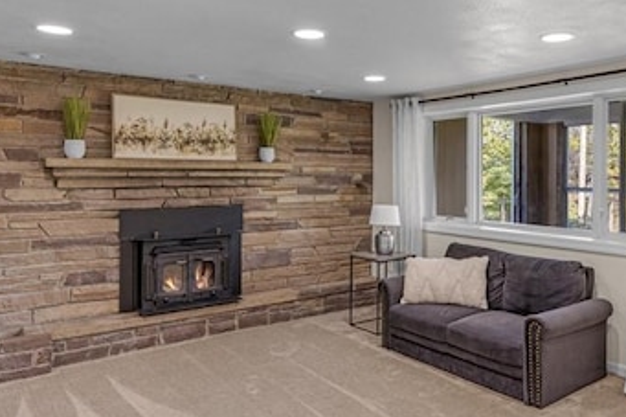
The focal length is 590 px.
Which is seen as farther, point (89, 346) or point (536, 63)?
point (89, 346)

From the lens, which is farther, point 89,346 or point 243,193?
point 243,193

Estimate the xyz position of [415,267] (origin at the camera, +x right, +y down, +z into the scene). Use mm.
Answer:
(853, 477, 4736)

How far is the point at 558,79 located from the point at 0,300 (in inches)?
171

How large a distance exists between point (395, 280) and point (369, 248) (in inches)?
60.0

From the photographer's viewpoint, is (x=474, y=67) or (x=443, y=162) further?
(x=443, y=162)

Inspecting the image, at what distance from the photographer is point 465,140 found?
5.49 metres

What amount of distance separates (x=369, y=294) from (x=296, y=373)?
215cm

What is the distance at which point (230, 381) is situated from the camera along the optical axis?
4072 mm

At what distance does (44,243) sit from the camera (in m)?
4.62

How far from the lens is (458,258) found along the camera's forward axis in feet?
15.8

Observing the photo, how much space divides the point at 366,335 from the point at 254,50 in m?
2.62

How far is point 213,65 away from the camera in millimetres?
4263

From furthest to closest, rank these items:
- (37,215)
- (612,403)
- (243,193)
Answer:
(243,193)
(37,215)
(612,403)

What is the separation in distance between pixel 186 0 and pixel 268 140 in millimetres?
2780

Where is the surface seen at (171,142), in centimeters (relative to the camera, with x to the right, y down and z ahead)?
(-114, -56, 502)

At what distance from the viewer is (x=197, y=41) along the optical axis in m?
3.51

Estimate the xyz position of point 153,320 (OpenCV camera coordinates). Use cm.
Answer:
(-124, 88, 490)

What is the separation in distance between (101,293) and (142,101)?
5.05 ft

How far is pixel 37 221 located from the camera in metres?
4.58

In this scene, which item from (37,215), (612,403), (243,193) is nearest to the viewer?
(612,403)

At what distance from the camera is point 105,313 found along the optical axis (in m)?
4.89

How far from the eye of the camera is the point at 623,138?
400 cm
